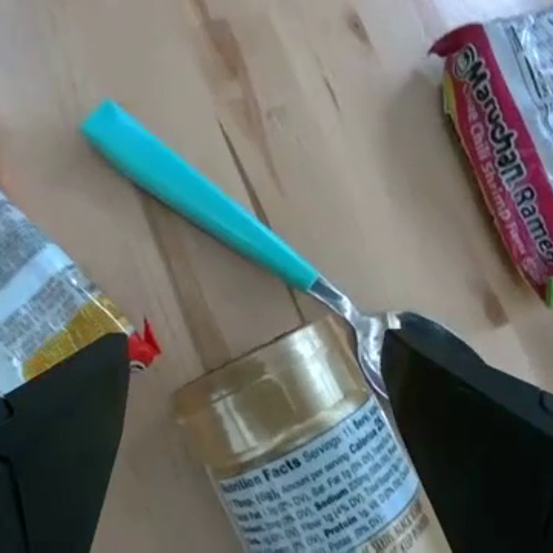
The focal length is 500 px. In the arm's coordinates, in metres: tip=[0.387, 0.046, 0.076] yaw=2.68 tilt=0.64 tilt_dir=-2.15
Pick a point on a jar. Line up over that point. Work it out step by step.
Jar: at (307, 446)
Where the gripper would land: (247, 370)
Offset right in the image ≈ 0.016 m
Offset up in the image ≈ -0.020 m
Image right, in the arm's axes = (cos(yaw), sin(yaw)) = (cos(2.68), sin(2.68)) = (-0.895, 0.445)
Image up, in the arm's axes = (-sin(yaw), cos(yaw)) = (-0.445, -0.895)
Move = offset right · image right + offset up · image up = 0.016 · (-0.895, 0.445) + (-0.020) · (-0.445, -0.895) = (-0.005, 0.025) m
Goal = tip + move = (0.387, 0.046) + (-0.005, 0.025) = (0.382, 0.071) m
Distance to move = √((-0.005)² + 0.025²) = 0.025 m
Already lined up (within 0.02 m)? 0.025 ≥ 0.02, so no
